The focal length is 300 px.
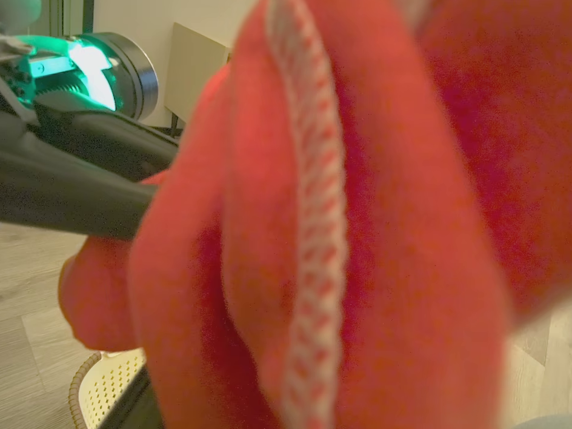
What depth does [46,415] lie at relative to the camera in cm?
46.7

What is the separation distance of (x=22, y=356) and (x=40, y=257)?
266 mm

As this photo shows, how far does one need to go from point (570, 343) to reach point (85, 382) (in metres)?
1.68

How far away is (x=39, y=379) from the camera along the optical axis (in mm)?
504

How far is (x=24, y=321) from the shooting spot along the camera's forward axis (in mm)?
581

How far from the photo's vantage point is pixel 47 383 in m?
0.50

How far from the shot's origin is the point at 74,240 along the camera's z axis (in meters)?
0.79

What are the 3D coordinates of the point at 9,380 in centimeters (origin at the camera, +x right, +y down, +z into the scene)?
(-45.2, 27.2, 48.8)

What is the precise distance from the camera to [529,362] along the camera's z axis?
980mm

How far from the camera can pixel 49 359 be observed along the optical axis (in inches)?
21.17

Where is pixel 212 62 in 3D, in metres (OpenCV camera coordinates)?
(-0.279, -0.582, 1.164)

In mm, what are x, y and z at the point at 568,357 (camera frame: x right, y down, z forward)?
(1093, 553, 1090)

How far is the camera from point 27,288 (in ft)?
2.11

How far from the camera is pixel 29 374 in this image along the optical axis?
506 millimetres
